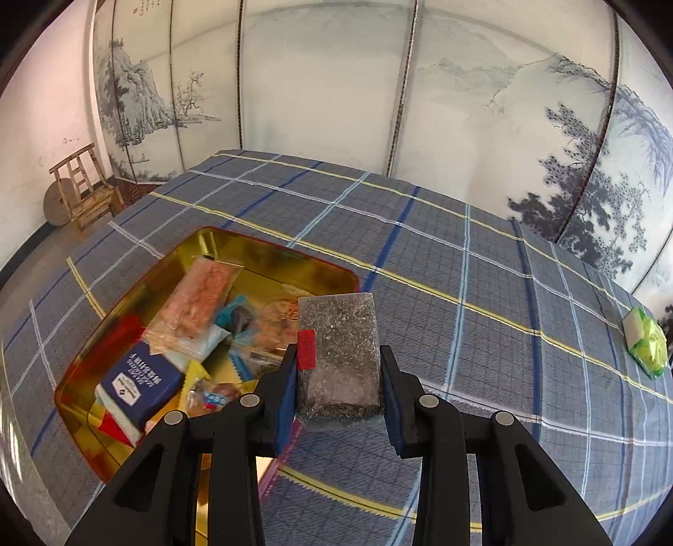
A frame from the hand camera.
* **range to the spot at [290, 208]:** 36.5 cm
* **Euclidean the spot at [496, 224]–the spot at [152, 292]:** 53.0 cm
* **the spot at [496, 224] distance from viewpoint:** 40.9 cm
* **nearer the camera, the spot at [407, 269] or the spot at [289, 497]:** the spot at [289, 497]
